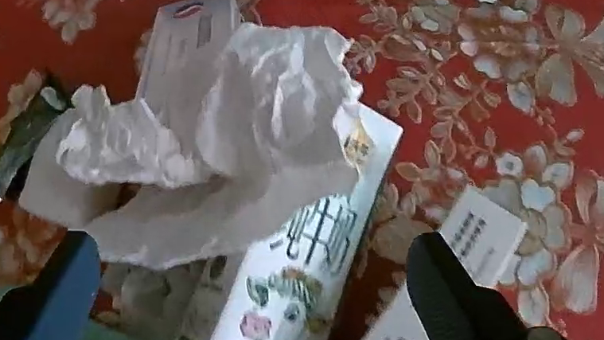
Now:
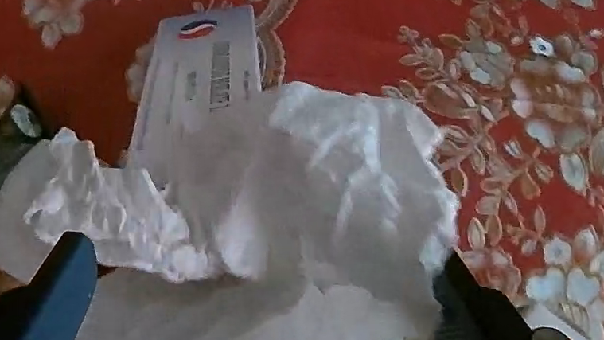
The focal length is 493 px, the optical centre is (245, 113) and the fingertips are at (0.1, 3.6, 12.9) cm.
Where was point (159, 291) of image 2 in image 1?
[161, 206]
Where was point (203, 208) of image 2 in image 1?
[187, 124]
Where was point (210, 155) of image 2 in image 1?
[190, 83]
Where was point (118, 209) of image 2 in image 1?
[124, 130]
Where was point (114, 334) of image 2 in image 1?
[129, 241]
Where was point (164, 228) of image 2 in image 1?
[159, 141]
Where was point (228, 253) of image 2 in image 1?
[206, 153]
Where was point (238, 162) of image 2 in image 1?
[208, 84]
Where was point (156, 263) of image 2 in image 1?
[155, 172]
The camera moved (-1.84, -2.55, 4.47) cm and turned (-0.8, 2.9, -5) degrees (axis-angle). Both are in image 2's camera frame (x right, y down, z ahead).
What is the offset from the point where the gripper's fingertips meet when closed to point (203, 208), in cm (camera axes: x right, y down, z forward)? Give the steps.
Same point in image 1: (187, 124)
Lens distortion: small
Without the rotation = (187, 124) rotated by (0.8, -2.9, 5) degrees = (161, 111)
Disparity in y = 111 − 208 = -97 px
Pixels from centre = 111 − 113 = -2 px
Depth = (focal length × move down − pixels from centre × move ahead) ÷ disparity = (493 × (-2.55) − (-2) × 4.47) ÷ (-97) = (-1257.15 − (-8.94)) ÷ (-97) = -1248.21 ÷ (-97) = 12.9 cm
Right of the camera = (x − centre x) × depth ÷ focal length = (203 − 245) × 12.9 ÷ 493 = -1.1 cm
Down from the camera = (y − centre y) × depth ÷ focal length = (208 − 113) × 12.9 ÷ 493 = 2.5 cm
From the fingertips = (right, down, depth) − fingertips = (-1.1, 2.5, 12.9) − (0.1, 3.6, 12.9) = (-1.2, -1.1, 0.0) cm
Between the fingers? maybe
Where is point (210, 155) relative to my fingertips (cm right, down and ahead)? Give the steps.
Same point in image 1: (190, 83)
Lens distortion: small
Without the rotation = (190, 83) rotated by (0.8, -2.9, 5) degrees = (168, 70)
Disparity in y = 70 − 155 = -85 px
Pixels from centre = 70 − 113 = -43 px
Depth = (focal length × move down − pixels from centre × move ahead) ÷ disparity = (493 × (-2.55) − (-43) × 4.47) ÷ (-85) = (-1257.15 − (-192.21)) ÷ (-85) = -1064.94 ÷ (-85) = 12.5 cm
Right of the camera = (x − centre x) × depth ÷ focal length = (210 − 245) × 12.5 ÷ 493 = -0.9 cm
Down from the camera = (y − centre y) × depth ÷ focal length = (155 − 113) × 12.5 ÷ 493 = 1.1 cm
From the fingertips = (right, down, depth) − fingertips = (-0.9, 1.1, 12.5) − (0.1, 3.6, 12.9) = (-1.0, -2.5, -0.4) cm
Between the fingers? no
